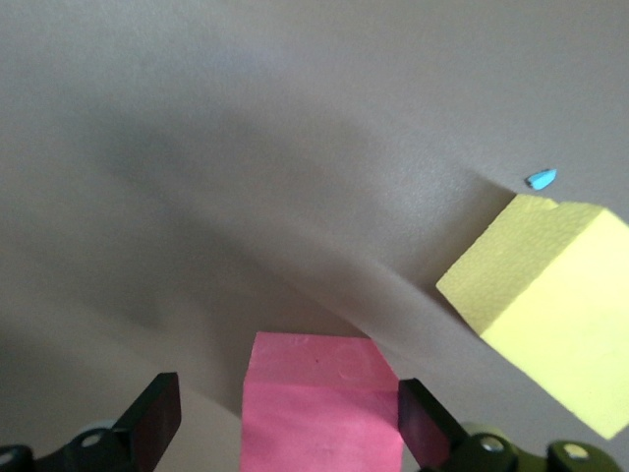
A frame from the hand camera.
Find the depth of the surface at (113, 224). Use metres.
0.191 m
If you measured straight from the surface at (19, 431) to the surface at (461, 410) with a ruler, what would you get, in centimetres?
24.5 cm
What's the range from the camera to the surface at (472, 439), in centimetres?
10.1 cm
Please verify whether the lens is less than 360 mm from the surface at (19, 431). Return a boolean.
true
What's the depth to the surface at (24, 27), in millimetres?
176 mm
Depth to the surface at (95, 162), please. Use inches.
7.3 in
